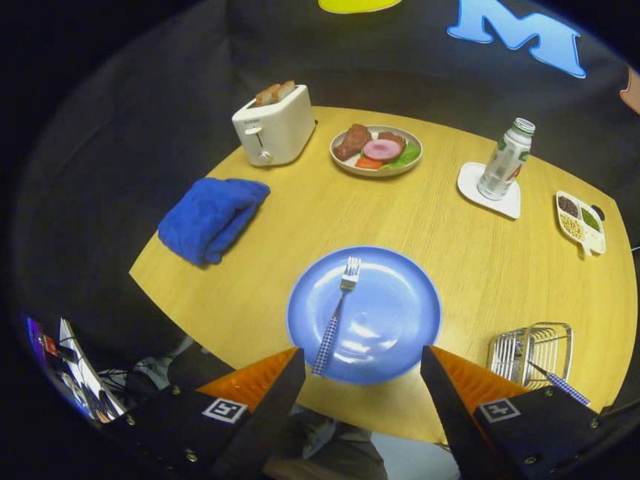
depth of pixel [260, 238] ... 0.43m.
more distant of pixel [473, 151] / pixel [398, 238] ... Pixel [473, 151].
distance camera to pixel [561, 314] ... 0.22m.
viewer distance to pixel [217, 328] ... 0.35m.
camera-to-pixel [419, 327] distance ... 0.27m.
